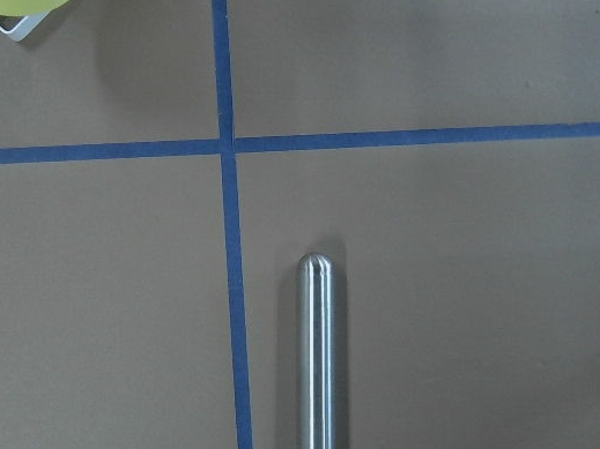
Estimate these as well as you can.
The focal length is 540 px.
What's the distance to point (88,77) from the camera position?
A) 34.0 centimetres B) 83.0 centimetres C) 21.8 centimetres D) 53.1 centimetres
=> A)
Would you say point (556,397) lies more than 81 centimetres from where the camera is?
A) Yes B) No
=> B)
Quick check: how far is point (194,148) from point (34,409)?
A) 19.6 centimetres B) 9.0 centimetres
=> A)
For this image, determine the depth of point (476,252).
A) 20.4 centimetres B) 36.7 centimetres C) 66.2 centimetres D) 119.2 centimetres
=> B)
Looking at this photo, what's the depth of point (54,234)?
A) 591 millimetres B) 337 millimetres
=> B)
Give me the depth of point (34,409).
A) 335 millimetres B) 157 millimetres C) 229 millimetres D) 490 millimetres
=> A)
